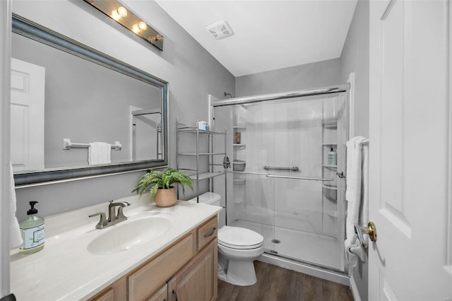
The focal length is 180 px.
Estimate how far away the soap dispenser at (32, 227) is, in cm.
76.9
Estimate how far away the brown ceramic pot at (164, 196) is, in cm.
135.5
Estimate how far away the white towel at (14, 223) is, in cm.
54.5
